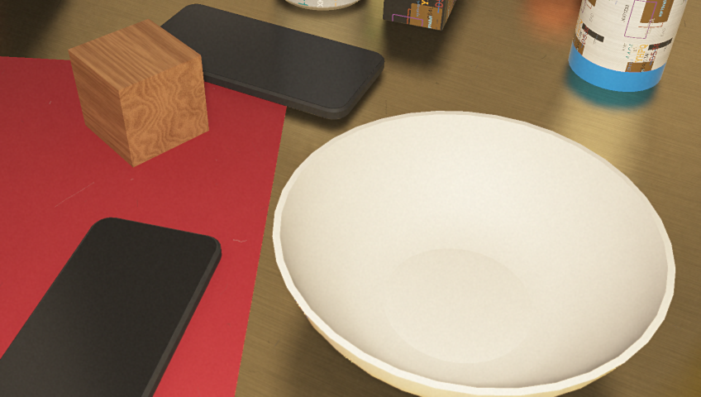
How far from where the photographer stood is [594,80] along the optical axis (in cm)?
53.4

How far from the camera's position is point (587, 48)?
1.731 ft

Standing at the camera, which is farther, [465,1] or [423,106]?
[465,1]

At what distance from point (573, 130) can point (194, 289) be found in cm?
25.3

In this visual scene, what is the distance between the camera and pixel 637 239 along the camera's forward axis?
371 mm

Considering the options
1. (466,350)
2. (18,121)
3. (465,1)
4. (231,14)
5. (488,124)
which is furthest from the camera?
(465,1)

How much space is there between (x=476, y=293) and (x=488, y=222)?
4.4 cm

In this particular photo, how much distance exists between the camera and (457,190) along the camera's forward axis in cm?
42.5

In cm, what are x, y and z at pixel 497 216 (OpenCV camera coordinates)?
(7.5, 0.9, 42.1)

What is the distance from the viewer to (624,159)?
47.9 centimetres

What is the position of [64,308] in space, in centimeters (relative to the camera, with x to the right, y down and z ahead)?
(-13.0, 5.0, 37.2)

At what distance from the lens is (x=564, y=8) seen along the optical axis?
0.611 metres

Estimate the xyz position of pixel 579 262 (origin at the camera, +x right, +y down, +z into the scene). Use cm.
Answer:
(11.0, 3.1, 39.3)

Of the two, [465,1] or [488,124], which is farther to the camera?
[465,1]

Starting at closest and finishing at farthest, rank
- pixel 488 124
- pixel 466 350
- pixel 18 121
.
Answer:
pixel 466 350, pixel 488 124, pixel 18 121

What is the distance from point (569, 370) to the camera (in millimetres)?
341

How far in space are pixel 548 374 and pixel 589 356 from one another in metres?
0.019

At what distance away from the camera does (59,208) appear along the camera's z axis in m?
0.433

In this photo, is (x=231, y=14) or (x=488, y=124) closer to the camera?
(x=488, y=124)

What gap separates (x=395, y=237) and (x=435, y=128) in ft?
0.195

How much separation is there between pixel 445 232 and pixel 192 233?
0.129 meters

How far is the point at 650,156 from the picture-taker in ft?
1.581

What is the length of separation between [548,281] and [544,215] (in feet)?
0.114
